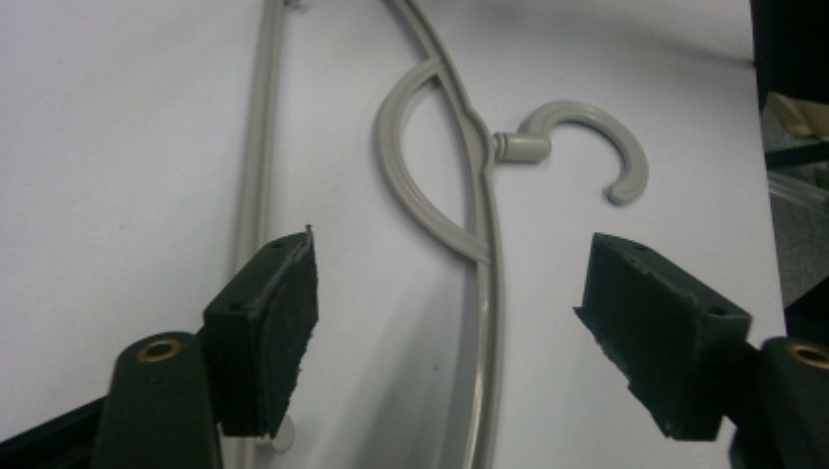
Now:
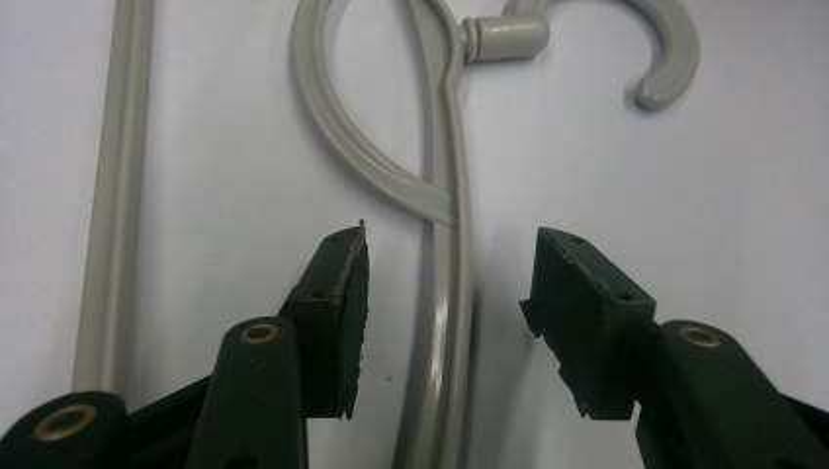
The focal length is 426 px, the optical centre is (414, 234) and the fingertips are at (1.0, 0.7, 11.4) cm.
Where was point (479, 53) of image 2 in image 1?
[506, 155]
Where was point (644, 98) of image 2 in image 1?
[614, 197]
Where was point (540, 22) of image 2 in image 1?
[545, 139]
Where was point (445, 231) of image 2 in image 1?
[485, 269]
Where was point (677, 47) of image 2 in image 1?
[634, 164]
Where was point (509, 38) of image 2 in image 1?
[525, 147]
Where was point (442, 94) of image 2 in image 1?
[482, 179]
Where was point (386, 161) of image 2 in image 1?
[442, 216]
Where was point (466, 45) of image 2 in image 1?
[497, 149]
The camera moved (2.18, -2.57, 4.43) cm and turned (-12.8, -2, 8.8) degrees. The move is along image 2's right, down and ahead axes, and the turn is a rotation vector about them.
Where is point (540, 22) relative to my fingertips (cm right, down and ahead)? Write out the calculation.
Same point in image 1: (545, 139)
Lens distortion: small, but the shift is too small to rely on once the turn is undone
Estimated depth: about 14.7 cm
Right of the camera = (x - centre x) * depth / focal length = (540 - 414) * 14.7 / 426 = 4.3 cm
Down from the camera = (y - centre y) * depth / focal length = (22 - 234) * 14.7 / 426 = -7.3 cm
Offset = (right, down, depth) - fingertips = (4.3, -7.3, 14.7) - (1.0, 0.7, 11.4) = (3.3, -8.0, 3.3) cm
Between the fingers? no
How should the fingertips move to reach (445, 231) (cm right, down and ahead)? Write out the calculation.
Same point in image 1: (485, 269)
Lens distortion: small
With the camera's turn undone = (485, 269) rotated by (12.8, 2, -8.8) degrees = (498, 161)
Disparity in y = 161 - 231 = -70 px
Pixels from centre = 161 - 234 = -73 px
Depth = (focal length * move down - pixels from centre * move ahead) / disparity = (426 * (-2.57) - (-73) * 4.43) / (-70) = (-1094.82 - (-323.39)) / (-70) = -771.43 / (-70) = 11.0 cm
Right of the camera = (x - centre x) * depth / focal length = (445 - 414) * 11.0 / 426 = 0.8 cm
Down from the camera = (y - centre y) * depth / focal length = (231 - 234) * 11.0 / 426 = -0.1 cm
Offset = (right, down, depth) - fingertips = (0.8, -0.1, 11.0) - (1.0, 0.7, 11.4) = (-0.2, -0.8, -0.4) cm
Between the fingers? yes
